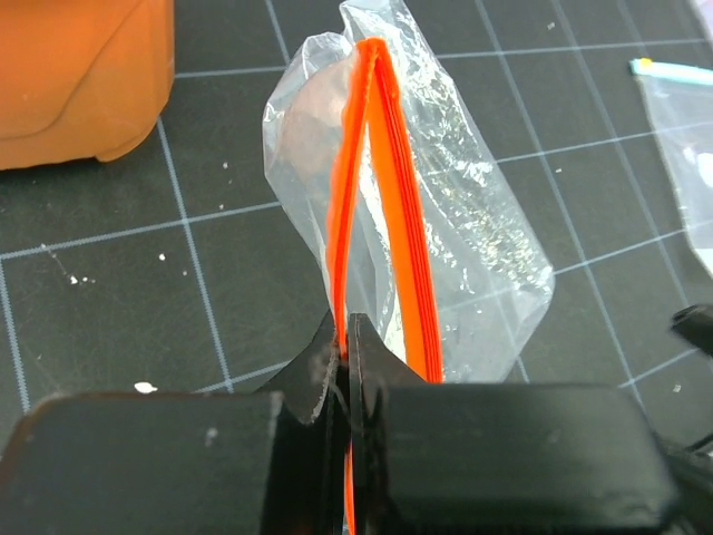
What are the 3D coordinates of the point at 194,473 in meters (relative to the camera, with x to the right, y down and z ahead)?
(-0.011, 0.014, 0.031)

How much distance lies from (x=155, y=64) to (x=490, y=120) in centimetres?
28.3

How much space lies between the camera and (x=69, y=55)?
0.173m

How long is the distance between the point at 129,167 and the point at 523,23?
39.9cm

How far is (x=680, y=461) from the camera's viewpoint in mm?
110

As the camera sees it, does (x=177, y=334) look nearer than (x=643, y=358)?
Yes

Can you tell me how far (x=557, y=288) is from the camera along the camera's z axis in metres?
0.371

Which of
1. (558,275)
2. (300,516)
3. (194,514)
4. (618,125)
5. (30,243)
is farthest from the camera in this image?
(618,125)

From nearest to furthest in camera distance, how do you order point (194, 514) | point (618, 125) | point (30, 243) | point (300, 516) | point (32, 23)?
point (194, 514) → point (300, 516) → point (32, 23) → point (30, 243) → point (618, 125)

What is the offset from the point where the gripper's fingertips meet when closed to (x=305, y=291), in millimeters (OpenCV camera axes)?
(-32, -3, 151)

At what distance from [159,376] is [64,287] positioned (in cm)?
7.6

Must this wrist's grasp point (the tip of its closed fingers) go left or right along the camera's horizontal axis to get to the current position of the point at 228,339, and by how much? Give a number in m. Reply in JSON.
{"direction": "left", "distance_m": 0.078}

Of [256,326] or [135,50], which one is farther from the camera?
[256,326]

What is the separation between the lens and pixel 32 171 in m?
0.263

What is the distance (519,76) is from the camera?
0.420 metres

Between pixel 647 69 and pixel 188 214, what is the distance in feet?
1.683

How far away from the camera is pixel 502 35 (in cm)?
42.7

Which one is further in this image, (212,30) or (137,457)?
(212,30)

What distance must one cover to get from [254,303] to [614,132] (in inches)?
15.82

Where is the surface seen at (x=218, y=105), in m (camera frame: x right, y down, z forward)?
(-0.100, -0.118, 0.313)

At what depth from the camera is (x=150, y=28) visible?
7.80 inches

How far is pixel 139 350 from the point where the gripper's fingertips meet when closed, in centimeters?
17.0

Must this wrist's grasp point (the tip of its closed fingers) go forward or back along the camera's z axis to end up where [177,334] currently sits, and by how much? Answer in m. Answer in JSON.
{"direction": "forward", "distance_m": 0.118}

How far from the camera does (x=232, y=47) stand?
0.328 meters

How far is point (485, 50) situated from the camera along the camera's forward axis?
0.413 meters

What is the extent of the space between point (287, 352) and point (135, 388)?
3.61 inches

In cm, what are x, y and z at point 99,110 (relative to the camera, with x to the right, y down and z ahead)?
(-13.0, -8.0, 21.9)
